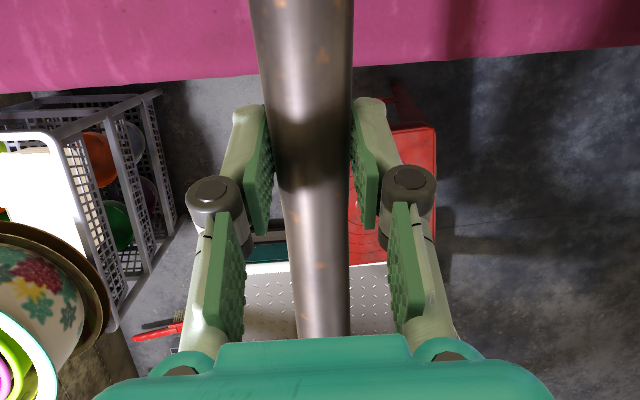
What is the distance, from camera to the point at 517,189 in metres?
1.061

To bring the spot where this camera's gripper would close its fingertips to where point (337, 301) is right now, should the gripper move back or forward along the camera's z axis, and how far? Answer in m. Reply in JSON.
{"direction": "forward", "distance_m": 0.023}

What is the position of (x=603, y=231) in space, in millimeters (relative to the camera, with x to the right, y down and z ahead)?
(856, 95, 1129)

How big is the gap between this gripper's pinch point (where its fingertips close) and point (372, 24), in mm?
221

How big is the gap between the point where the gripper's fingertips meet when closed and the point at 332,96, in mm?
24

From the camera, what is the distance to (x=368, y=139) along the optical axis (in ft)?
0.385

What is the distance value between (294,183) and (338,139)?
0.071 feet

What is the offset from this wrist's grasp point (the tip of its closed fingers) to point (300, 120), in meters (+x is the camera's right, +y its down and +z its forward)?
(-0.003, -0.008, -0.016)

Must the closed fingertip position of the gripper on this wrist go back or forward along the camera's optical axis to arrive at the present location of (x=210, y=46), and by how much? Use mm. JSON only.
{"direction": "forward", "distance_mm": 177}

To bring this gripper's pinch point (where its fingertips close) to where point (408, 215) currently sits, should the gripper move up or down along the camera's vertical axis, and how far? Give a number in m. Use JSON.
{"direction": "down", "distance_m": 0.021}

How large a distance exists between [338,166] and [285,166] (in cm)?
1.8

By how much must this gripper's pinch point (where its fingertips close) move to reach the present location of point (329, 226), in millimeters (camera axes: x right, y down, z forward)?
(7, 27, 5)

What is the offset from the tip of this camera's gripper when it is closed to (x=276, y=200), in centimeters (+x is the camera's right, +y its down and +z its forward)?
(-11.9, 1.9, 91.7)

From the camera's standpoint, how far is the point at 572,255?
3.812 feet

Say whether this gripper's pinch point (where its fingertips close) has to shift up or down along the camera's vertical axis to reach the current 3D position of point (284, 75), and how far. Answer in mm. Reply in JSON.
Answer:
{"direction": "up", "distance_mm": 20}

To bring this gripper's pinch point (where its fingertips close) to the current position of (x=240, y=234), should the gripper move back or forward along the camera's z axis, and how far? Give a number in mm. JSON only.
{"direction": "back", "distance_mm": 26}

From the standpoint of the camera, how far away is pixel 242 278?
0.351 ft

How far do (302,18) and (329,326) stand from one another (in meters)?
0.121

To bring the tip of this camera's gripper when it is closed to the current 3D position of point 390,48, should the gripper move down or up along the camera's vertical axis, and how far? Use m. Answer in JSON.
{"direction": "up", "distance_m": 0.111}

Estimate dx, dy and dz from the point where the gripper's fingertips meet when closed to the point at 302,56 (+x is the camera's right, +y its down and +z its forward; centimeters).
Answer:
(-0.2, -2.4, -2.6)
